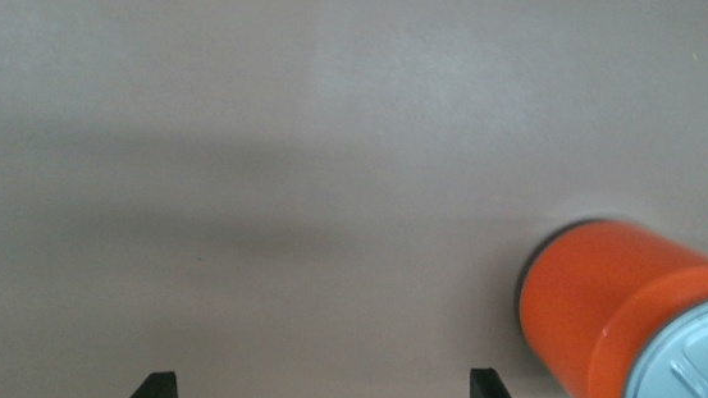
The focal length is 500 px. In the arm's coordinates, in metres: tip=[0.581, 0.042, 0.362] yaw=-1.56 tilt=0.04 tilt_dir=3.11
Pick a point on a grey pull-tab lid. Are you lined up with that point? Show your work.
Grey pull-tab lid: pixel (694, 389)
Where the gripper would land: (344, 198)
Offset right in the image ≈ 0.250 m
Offset up in the image ≈ -0.109 m
Image right, in the arm's axes = (cos(yaw), sin(yaw)) = (cos(-1.56), sin(-1.56)) = (0.011, -1.000)
Image up, in the arm's axes = (-sin(yaw), cos(yaw)) = (1.000, 0.011)
Move = offset right · image right + offset up · image up = 0.250 · (0.011, -1.000) + (-0.109) · (1.000, 0.011) = (-0.106, -0.251) m
Goal = tip + move = (0.581, 0.042) + (-0.106, -0.251) = (0.475, -0.209) m
Distance to move = √((-0.106)² + (-0.251)²) = 0.272 m
Lined up (within 0.02 m)? 0.272 ≥ 0.02, so no
